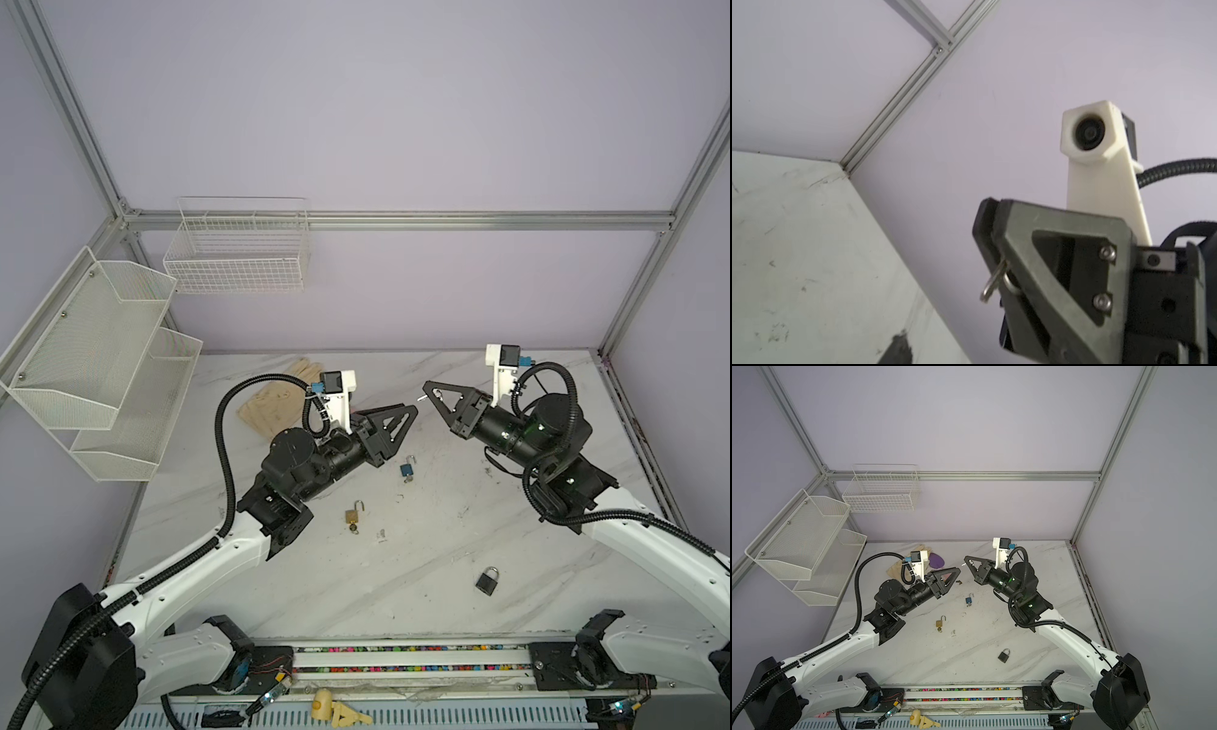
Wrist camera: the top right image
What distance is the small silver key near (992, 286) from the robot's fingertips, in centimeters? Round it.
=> 4
